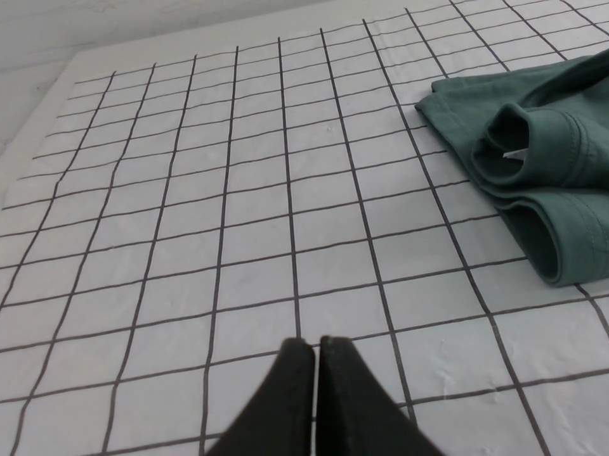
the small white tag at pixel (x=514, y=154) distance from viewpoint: 12.9 in.
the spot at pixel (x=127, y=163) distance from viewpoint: 17.7 in.
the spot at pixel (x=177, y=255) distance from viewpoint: 13.7 in.
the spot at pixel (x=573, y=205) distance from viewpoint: 11.0 in.
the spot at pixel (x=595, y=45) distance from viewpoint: 18.9 in.
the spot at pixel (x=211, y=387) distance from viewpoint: 10.6 in.
